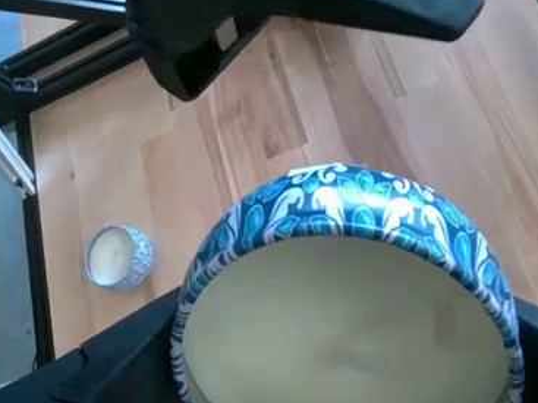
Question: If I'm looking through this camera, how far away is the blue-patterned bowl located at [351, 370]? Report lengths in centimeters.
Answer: 9.6

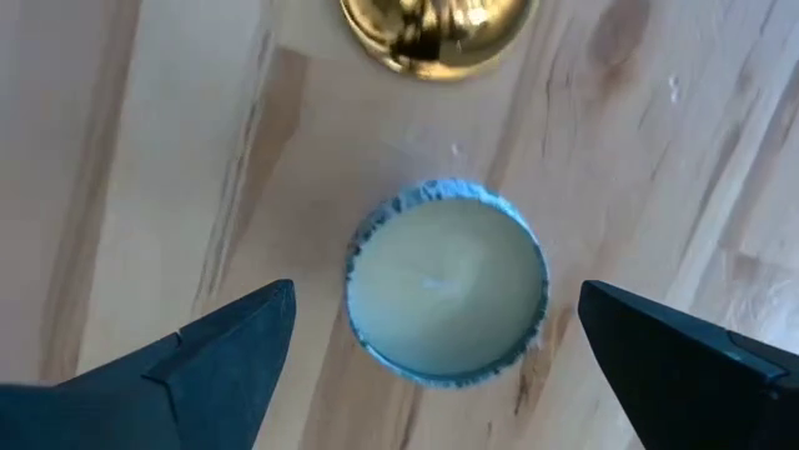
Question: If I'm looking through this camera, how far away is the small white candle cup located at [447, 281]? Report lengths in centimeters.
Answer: 12.3

